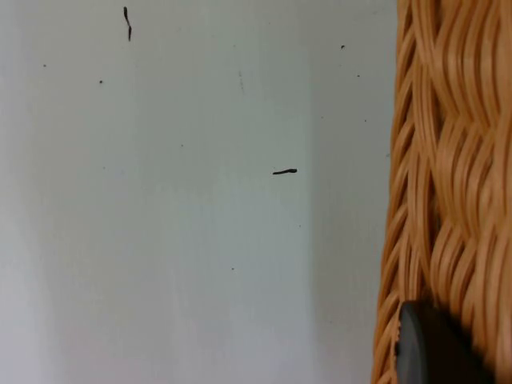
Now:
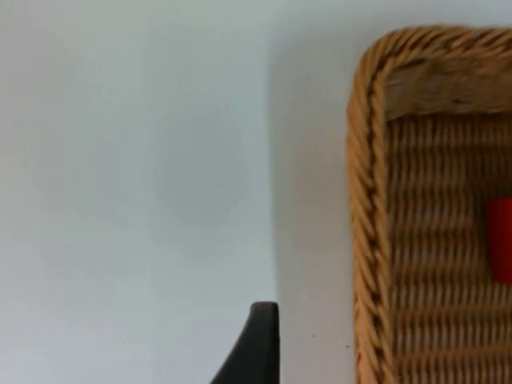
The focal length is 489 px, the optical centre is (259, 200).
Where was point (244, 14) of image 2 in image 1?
out of view
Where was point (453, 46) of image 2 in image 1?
out of view
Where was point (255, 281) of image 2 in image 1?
out of view
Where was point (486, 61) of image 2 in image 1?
out of view
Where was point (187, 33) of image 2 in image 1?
out of view
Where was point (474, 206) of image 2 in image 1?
out of view
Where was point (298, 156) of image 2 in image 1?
out of view
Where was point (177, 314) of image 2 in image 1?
out of view
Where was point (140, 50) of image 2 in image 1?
out of view
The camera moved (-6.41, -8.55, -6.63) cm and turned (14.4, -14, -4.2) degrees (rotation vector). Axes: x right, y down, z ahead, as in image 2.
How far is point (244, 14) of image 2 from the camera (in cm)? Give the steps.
In image 1: out of view, so can't triangulate
Depth ≈ 28.4 cm
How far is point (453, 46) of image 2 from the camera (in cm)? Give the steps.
In image 1: out of view, so can't triangulate
Depth ≈ 23.7 cm
